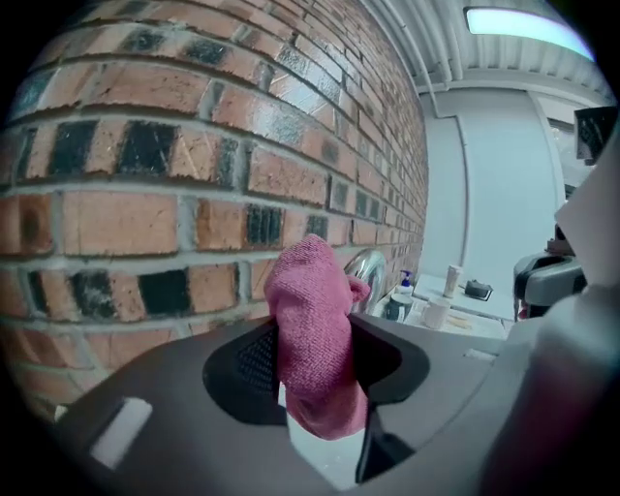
Q: Quick one: how much further out is the faucet seen at x=370, y=268 than the cloth seen at x=310, y=321?
A: Around 7.6cm.
Q: Next: depth of the surface at x=379, y=169 minus depth of the surface at x=306, y=171.
A: Around 14.0cm.
Q: Need depth of the surface at x=217, y=125 from the camera.
A: Around 9.5cm.
